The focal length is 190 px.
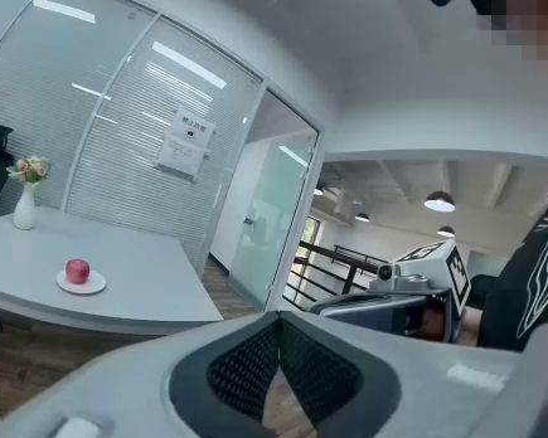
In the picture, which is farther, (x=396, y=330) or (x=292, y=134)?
(x=292, y=134)

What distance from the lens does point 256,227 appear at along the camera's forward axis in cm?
255.1

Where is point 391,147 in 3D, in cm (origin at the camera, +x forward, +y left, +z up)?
(174.7, -123.8, 76.2)

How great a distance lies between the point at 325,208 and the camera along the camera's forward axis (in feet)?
16.888

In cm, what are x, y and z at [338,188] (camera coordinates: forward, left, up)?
(506.3, -177.9, 86.2)

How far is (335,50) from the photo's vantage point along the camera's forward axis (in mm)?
2097

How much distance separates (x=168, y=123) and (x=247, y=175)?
170.1 centimetres

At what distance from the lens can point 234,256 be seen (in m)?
2.713

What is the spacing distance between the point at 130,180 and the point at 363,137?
2.346 m

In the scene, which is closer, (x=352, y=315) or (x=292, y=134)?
(x=352, y=315)

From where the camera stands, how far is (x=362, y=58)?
2.133m

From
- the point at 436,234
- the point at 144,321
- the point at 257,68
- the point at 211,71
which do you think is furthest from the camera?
the point at 436,234

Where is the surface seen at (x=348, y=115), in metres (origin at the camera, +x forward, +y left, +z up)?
(2.269, -0.991, 1.409)

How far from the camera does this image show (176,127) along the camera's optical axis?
4.241 feet

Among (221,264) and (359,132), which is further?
(221,264)

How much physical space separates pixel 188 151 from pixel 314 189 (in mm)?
1485

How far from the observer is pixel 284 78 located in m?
1.782

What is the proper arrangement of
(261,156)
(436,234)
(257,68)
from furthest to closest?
(436,234), (261,156), (257,68)

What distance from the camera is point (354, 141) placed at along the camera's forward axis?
2095 mm

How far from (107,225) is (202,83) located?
130.3 cm

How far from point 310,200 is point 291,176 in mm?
390

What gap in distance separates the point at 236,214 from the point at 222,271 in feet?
3.156

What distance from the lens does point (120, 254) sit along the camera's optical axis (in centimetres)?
73.7
